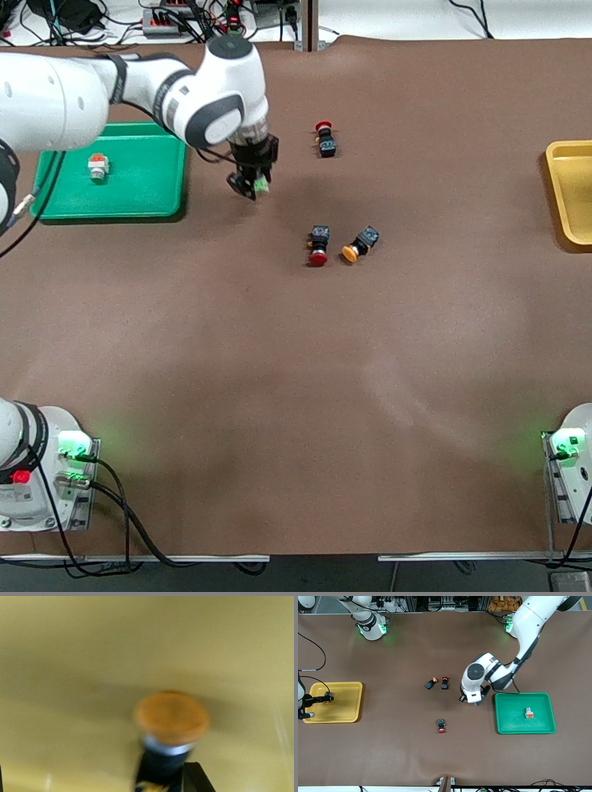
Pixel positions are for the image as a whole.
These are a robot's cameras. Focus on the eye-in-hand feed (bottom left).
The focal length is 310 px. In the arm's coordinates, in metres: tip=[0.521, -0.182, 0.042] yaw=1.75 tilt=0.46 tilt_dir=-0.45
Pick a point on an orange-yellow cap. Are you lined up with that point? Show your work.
Orange-yellow cap: pixel (170, 723)
Where the gripper would land: (115, 716)
Offset right in the image ≈ 0.036 m
Offset up in the image ≈ 0.020 m (measured parallel to the ground, though from here the point appears below the landing spot)
Image right, in the arm's axes = (cos(yaw), sin(yaw)) = (cos(1.75), sin(1.75)) = (-0.178, 0.984)
Image up, in the arm's axes = (-sin(yaw), cos(yaw)) = (-0.984, -0.178)
Move = offset right × image right + offset up × image up = 0.036 × (-0.178, 0.984) + 0.020 × (-0.984, -0.178) = (-0.026, 0.032) m
Goal = tip + move = (0.521, -0.182) + (-0.026, 0.032) = (0.495, -0.150) m
Distance to move = √((-0.026)² + 0.032²) = 0.041 m
Lined up (within 0.02 m)? 0.041 ≥ 0.02, so no
